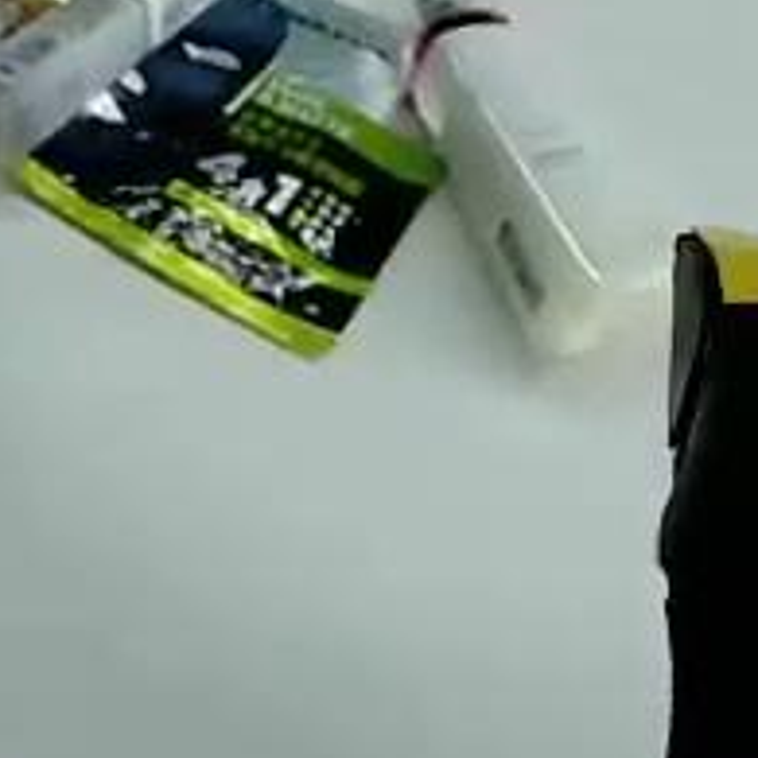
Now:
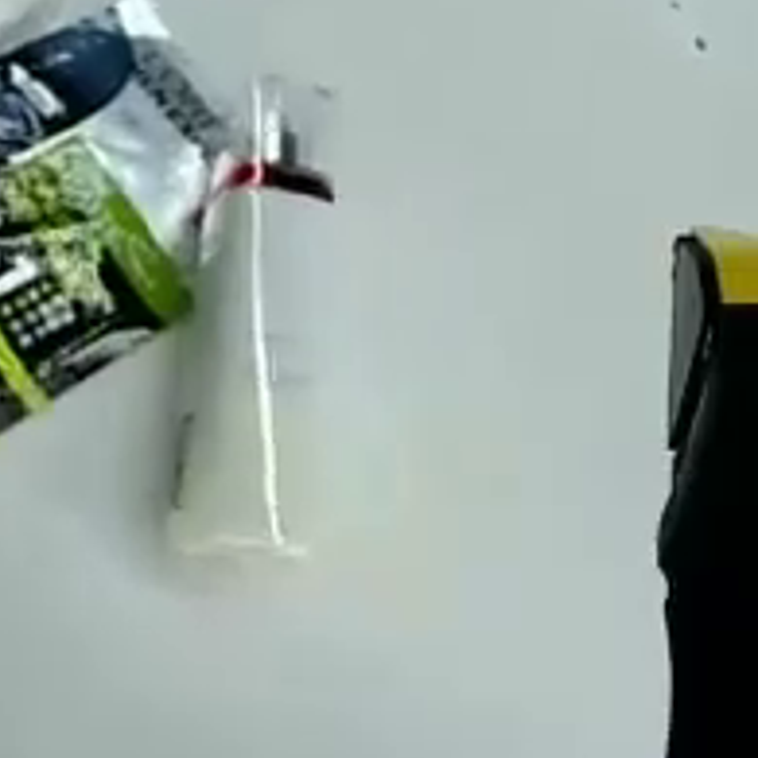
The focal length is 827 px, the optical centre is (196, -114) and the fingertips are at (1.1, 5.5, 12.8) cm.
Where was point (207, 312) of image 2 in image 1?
[463, 153]
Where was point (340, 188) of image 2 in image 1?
[510, 15]
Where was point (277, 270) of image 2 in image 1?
[498, 84]
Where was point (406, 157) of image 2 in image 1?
[534, 11]
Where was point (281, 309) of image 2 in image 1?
[519, 110]
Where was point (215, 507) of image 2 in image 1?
[570, 267]
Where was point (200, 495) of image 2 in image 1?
[549, 270]
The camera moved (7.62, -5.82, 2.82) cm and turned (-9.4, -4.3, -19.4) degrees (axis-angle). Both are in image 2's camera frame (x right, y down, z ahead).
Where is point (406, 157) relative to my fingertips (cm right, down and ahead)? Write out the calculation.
In image 1: (534, 11)
Lens distortion: noticeable, but triangulation still works here
Corrected for the turn = (534, 11) rotated by (9.4, 4.3, 19.4) degrees = (560, -5)
Disparity in y = -5 - 157 = -162 px
Pixels from centre = -5 - (-114) = 109 px
Depth = (focal length * move down - pixels from centre * move ahead) / disparity = (827 * (-5.82) - 109 * 2.82) / (-162) = (-4813.14 - 307.38) / (-162) = -5120.52 / (-162) = 31.6 cm
Right of the camera ≈ 8.5 cm
Down from the camera ≈ 11.0 cm
Offset = (right, down, depth) - fingertips = (8.5, 11.0, 31.6) - (1.1, 5.5, 12.8) = (7.4, 5.5, 18.8) cm
Between the fingers? no
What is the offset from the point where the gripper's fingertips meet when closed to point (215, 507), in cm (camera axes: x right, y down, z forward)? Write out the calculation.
In image 1: (570, 267)
Lens distortion: too large to triangulate
Estimated depth ≈ 17.0 cm
Right of the camera ≈ 0.5 cm
Down from the camera ≈ 16.1 cm
Offset = (right, down, depth) - fingertips = (0.5, 16.1, 17.0) - (1.1, 5.5, 12.8) = (-0.6, 10.6, 4.2) cm
Between the fingers? no
